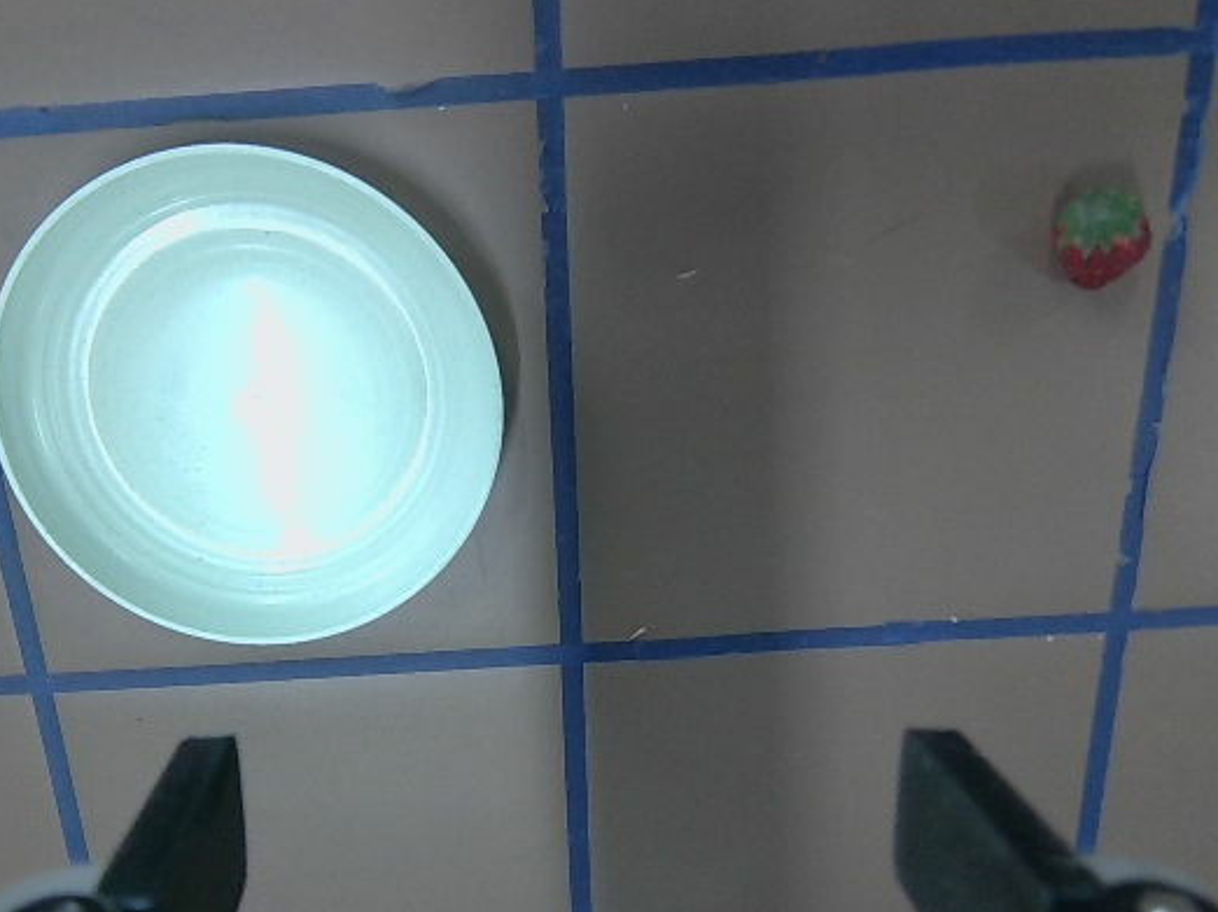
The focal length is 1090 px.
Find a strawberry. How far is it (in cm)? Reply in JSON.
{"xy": [1102, 236], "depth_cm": 39.0}
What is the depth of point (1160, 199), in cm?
41.3
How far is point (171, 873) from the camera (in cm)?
11.3
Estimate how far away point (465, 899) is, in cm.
52.8
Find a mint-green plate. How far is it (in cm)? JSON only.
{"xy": [246, 388], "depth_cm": 43.3}
